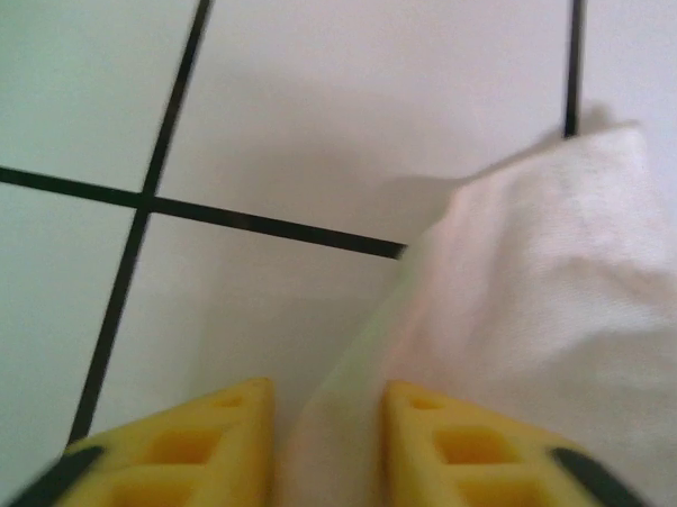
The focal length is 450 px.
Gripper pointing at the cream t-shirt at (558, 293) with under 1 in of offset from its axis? No.
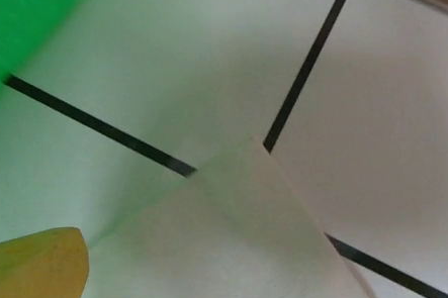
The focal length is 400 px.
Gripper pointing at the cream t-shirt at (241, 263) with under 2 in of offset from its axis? Yes.
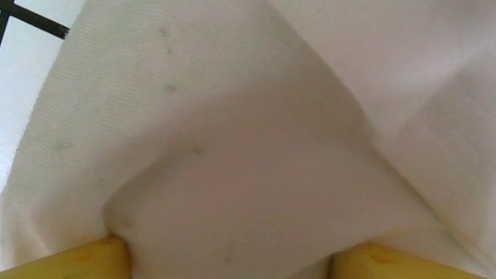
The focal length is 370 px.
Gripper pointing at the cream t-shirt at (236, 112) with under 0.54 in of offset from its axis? No.
